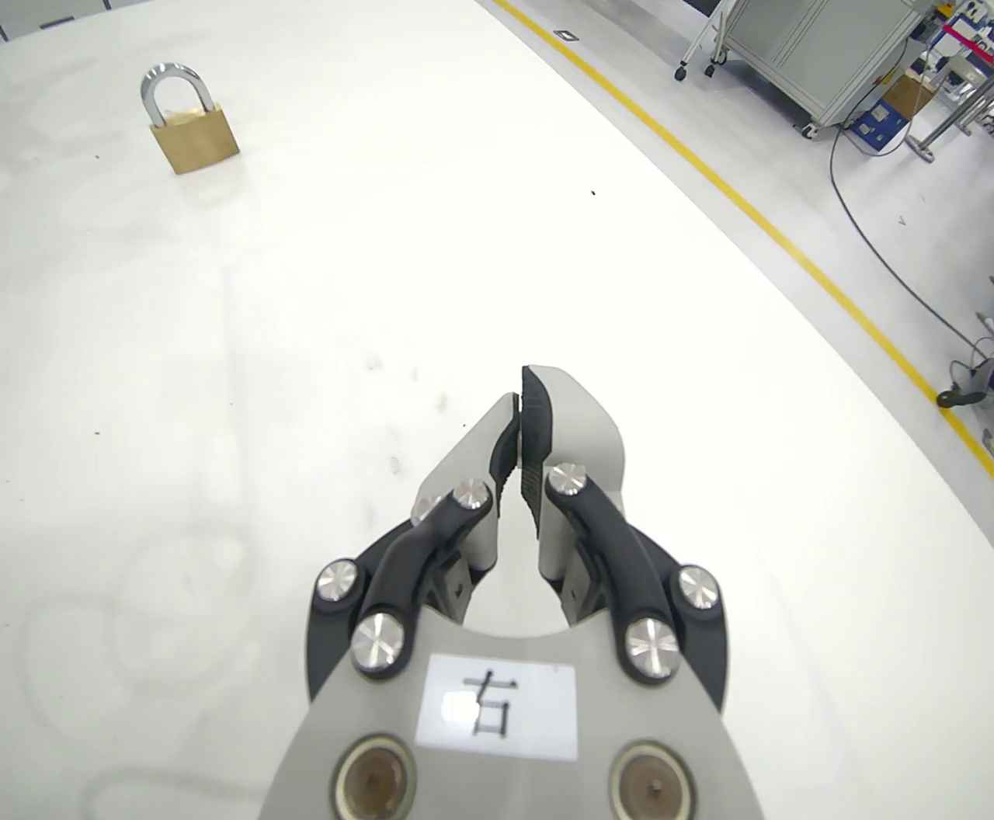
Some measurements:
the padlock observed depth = 0.217 meters
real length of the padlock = 0.062 meters
